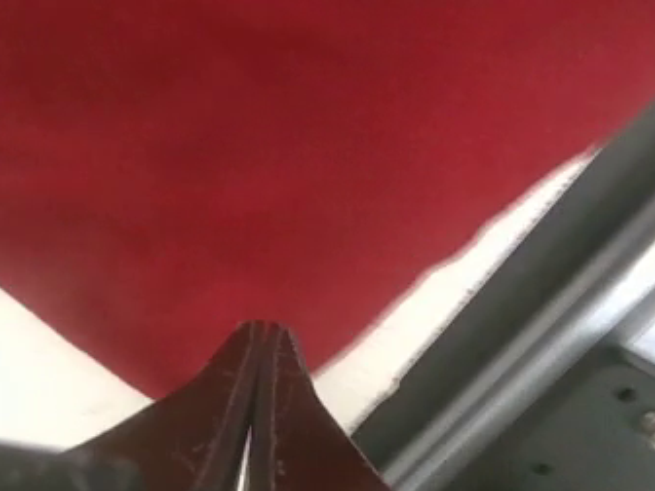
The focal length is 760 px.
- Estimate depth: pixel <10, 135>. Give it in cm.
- 20.2 cm
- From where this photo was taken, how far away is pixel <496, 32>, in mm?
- 198 mm
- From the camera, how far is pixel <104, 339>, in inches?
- 9.3 in
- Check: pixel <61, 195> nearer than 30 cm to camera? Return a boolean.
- True
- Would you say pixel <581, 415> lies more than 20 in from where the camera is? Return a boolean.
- False
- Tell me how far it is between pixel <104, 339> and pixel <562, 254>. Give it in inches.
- 5.8 in
